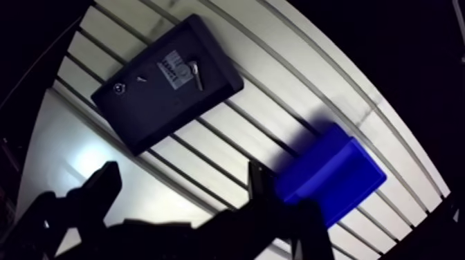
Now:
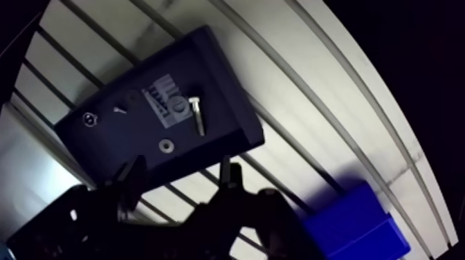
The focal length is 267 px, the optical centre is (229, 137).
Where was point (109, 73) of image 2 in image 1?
[132, 54]
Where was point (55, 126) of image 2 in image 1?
[90, 97]
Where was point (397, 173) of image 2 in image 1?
[363, 115]
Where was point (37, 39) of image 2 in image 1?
[77, 36]
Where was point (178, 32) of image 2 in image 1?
[180, 22]
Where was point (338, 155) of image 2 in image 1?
[307, 101]
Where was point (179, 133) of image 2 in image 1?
[185, 92]
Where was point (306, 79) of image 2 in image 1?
[270, 44]
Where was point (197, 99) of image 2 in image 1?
[195, 62]
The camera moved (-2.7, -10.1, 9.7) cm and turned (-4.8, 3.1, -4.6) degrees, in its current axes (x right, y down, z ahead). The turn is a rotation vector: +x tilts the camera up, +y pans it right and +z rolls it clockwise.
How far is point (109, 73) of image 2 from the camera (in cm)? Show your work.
In image 1: (132, 54)
Lens distortion: too large to triangulate
Depth by eye ≈ 26.0 cm
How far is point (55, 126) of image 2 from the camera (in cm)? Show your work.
In image 1: (90, 97)
Lens distortion: too large to triangulate
Depth by eye ≈ 25.7 cm
